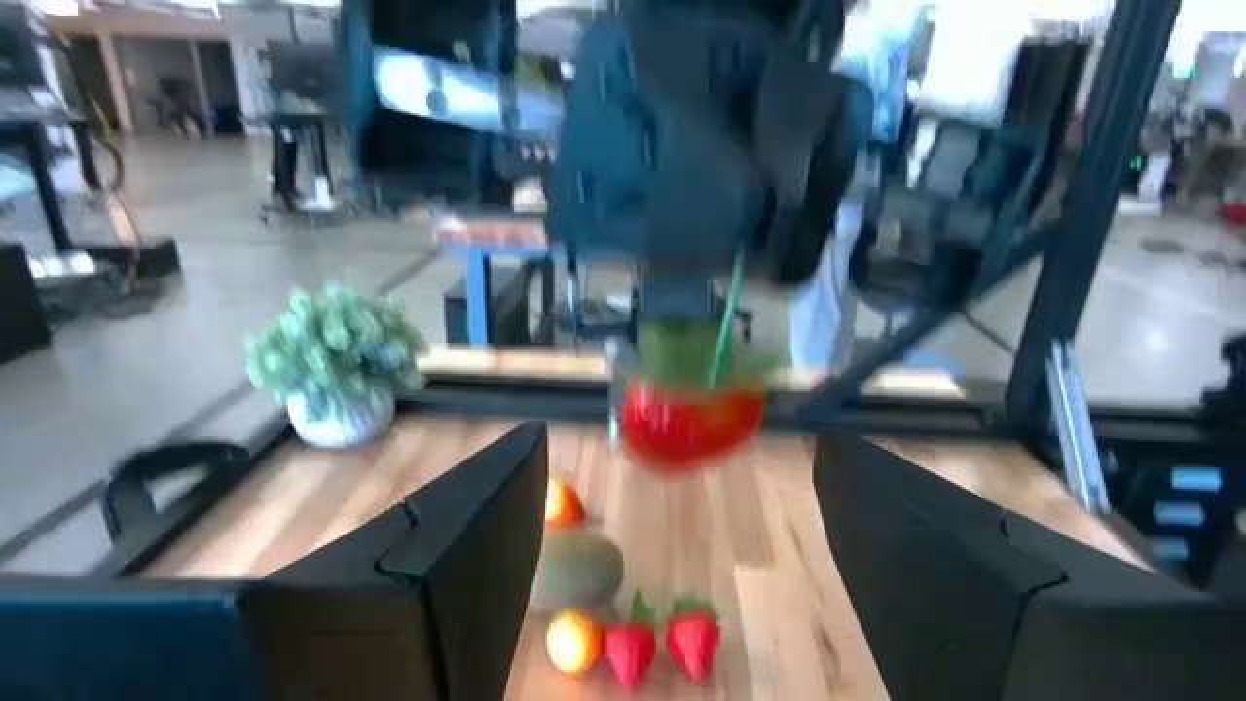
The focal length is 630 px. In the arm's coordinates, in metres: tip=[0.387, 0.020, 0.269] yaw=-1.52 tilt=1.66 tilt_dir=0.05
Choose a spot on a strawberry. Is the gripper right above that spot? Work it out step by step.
Strawberry: at (690, 417)
Going straight down, the gripper lands at: (685, 465)
Offset right in the picture ~ 0.000 m
Offset up in the picture ~ -0.001 m
Picture right, in the arm's axes = (cos(yaw), sin(yaw)) = (cos(-1.52), sin(-1.52)) = (0.051, -0.999)
Picture up, in the arm's axes = (-sin(yaw), cos(yaw)) = (0.999, 0.051)
Move = offset right * picture right + offset up * picture up = 0.000 * (0.051, -0.999) + (-0.001) * (0.999, 0.051) = (-0.001, 0.000) m
Target = tip + move = (0.387, 0.020) + (-0.001, 0.000) = (0.386, 0.020) m
Distance to move = sqrt((-0.001)**2 + 0.000**2) = 0.001 m
Lined up (within 0.02 m)? 0.001 < 0.02, so yes
